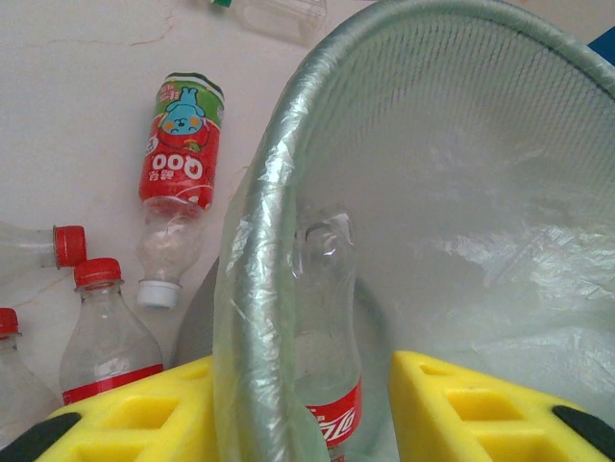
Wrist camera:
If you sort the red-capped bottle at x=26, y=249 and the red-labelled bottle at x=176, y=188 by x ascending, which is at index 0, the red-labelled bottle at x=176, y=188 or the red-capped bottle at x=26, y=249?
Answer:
The red-capped bottle.
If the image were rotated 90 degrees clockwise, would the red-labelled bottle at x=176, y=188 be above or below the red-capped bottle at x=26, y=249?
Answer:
Below.
